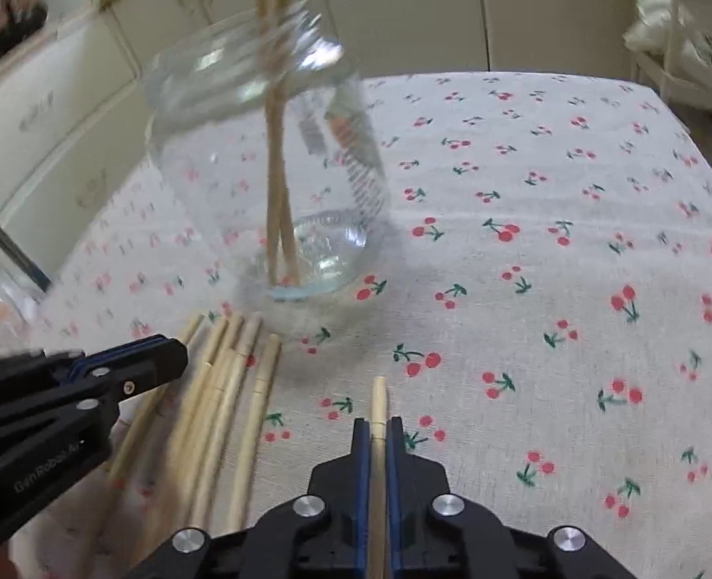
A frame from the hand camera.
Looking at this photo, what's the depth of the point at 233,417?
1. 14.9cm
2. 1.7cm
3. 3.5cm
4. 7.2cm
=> 1
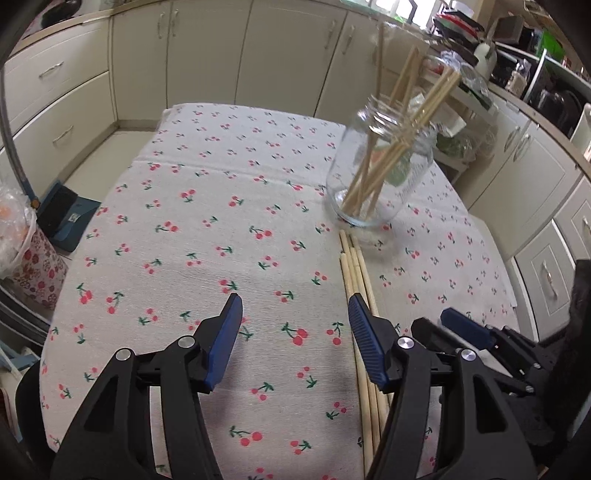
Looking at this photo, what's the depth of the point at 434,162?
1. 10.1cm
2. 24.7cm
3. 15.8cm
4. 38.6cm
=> 4
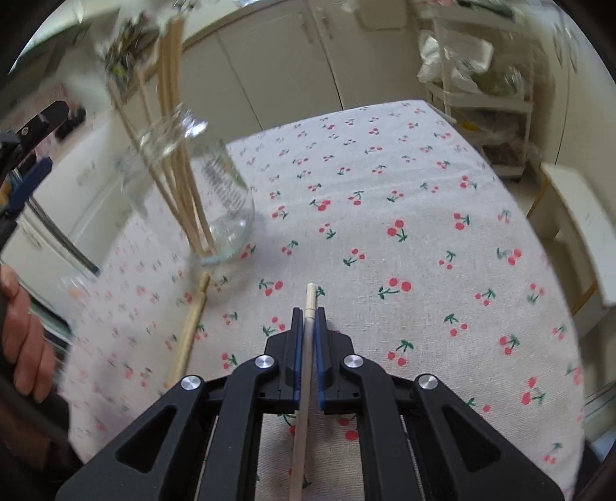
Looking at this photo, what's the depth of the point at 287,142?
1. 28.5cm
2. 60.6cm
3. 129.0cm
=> 1
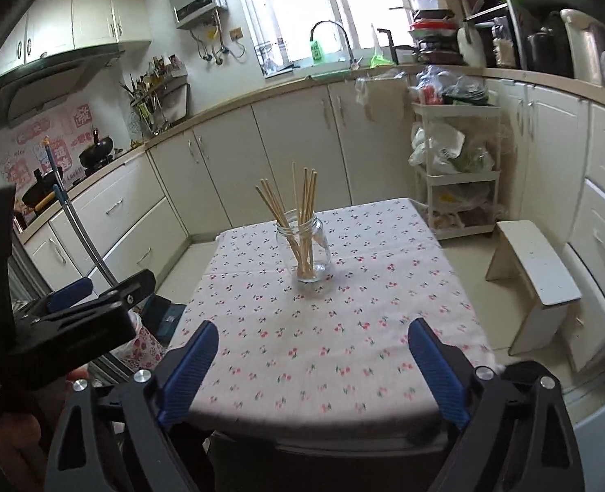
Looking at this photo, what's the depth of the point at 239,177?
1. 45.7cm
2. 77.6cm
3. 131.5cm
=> 3
